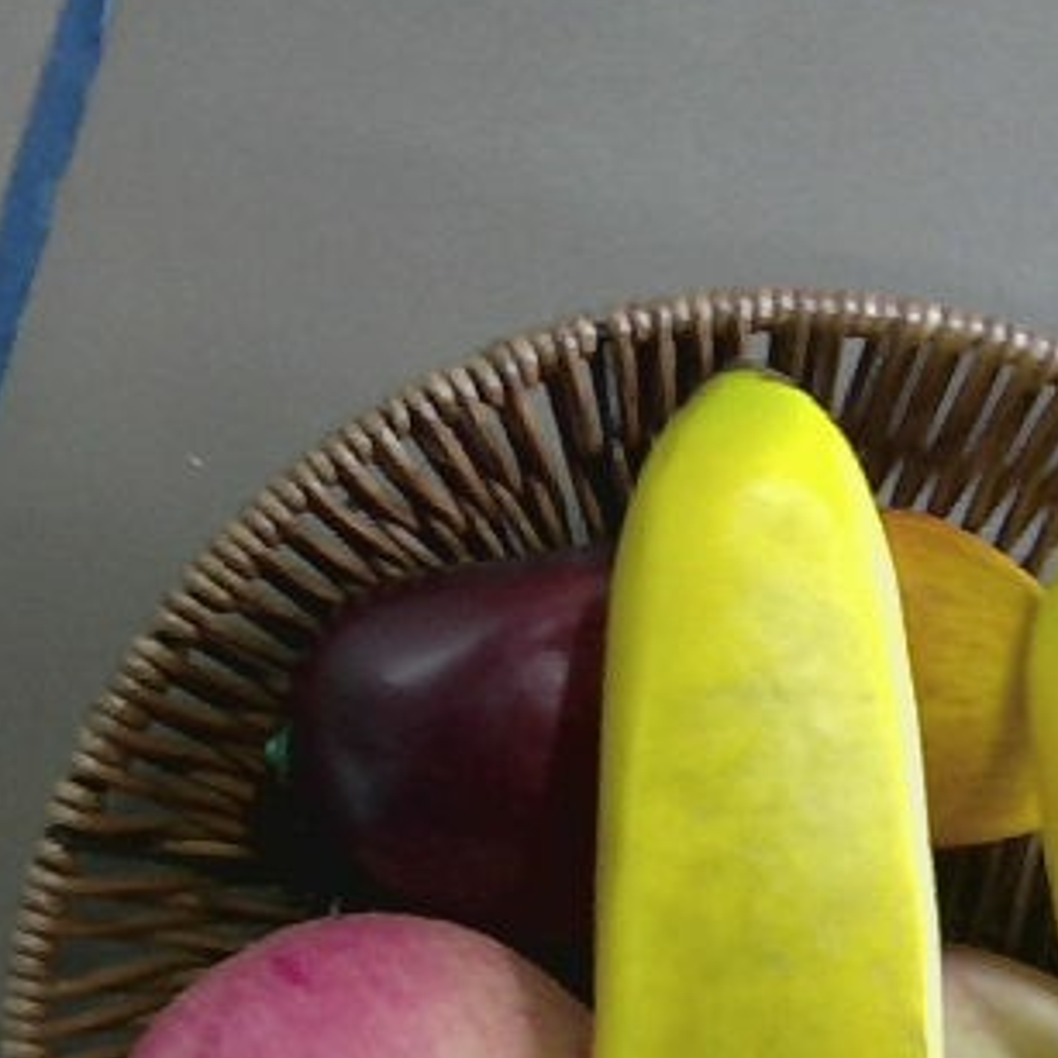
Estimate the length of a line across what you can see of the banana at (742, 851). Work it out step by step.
Actual span ~ 3.7 cm
Endpoints: (601, 851), (925, 851)
Span in pixels = 925 - 601 = 324 px
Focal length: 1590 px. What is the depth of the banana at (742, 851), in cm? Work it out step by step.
Depth = focal length * actual span / span in pixels = 1590 * 3.7 / 324 = 18.2 cm
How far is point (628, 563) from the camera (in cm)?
20.4
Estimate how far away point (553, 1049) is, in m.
0.200
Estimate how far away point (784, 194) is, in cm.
29.0
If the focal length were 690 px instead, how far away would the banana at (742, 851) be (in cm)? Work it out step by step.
Depth = focal length * actual span / span in pixels = 690 * 3.7 / 324 = 7.9 cm
